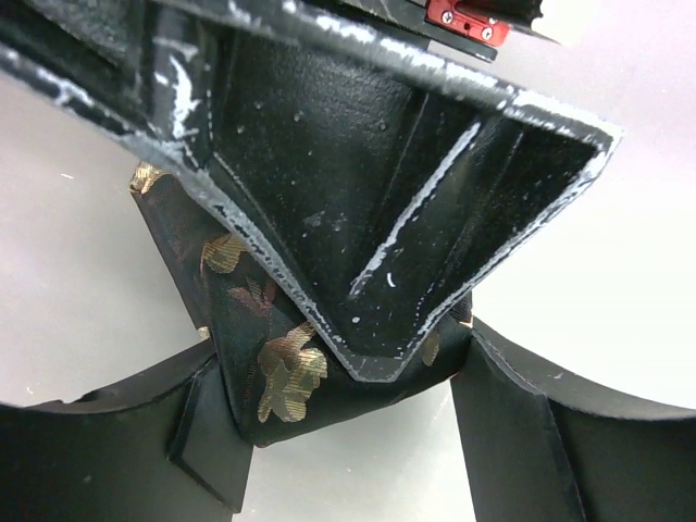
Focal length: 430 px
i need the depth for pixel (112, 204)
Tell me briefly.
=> The camera is 15.6 cm from pixel (112, 204).
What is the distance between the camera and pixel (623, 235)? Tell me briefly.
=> 17.6 cm.
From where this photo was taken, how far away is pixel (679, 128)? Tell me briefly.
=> Estimated at 17.9 cm.
